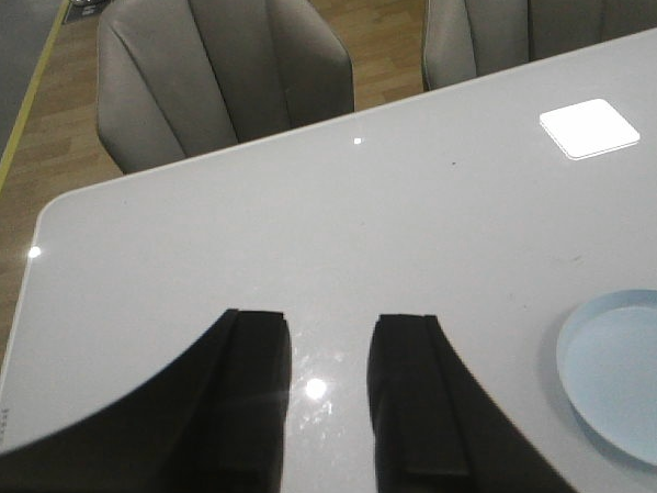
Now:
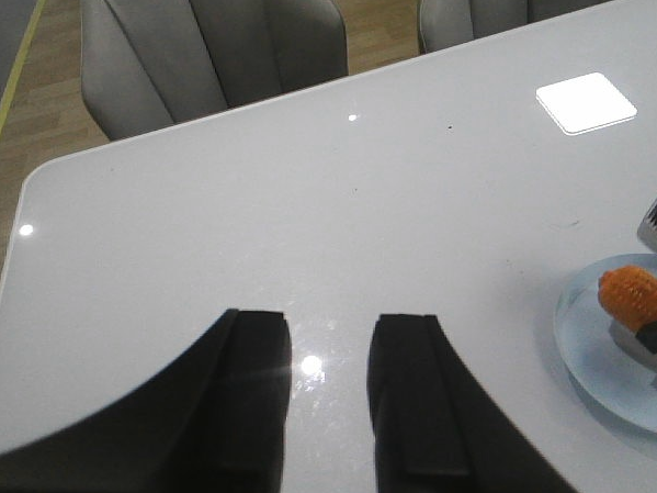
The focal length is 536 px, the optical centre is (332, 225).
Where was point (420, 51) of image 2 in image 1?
[424, 86]
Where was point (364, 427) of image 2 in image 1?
[371, 460]
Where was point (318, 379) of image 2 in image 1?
[326, 411]
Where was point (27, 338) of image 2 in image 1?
[43, 369]
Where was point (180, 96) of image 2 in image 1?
[191, 128]
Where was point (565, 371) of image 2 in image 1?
[568, 405]
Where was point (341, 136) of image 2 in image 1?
[348, 171]
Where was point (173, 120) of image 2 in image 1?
[184, 151]
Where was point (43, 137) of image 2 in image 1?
[54, 164]
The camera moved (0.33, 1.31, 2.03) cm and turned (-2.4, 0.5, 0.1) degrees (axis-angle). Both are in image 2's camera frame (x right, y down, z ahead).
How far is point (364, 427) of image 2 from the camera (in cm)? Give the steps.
Match in image 1: (371, 460)
Lens distortion: small
With the camera's turn undone = (371, 460) rotated by (2.4, -0.5, -0.1) degrees = (366, 434)
Parallax in y = 434 - 427 = 7 px, too small to triangulate
Depth ≈ 49.7 cm
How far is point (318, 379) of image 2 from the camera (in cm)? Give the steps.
Match in image 1: (326, 411)
Lens distortion: small
With the camera's turn undone = (326, 411) rotated by (2.4, -0.5, -0.1) degrees = (322, 386)
Parallax in y = 386 - 379 = 7 px, too small to triangulate
Depth ≈ 53.6 cm
